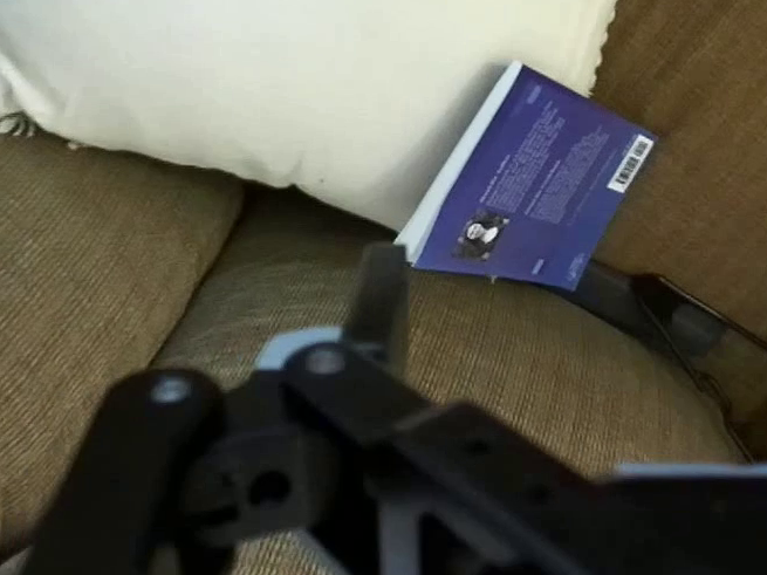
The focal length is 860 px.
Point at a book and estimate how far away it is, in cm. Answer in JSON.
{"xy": [532, 187], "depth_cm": 63.1}
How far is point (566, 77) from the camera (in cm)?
60.5
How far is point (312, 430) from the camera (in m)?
0.109
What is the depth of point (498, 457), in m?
0.089
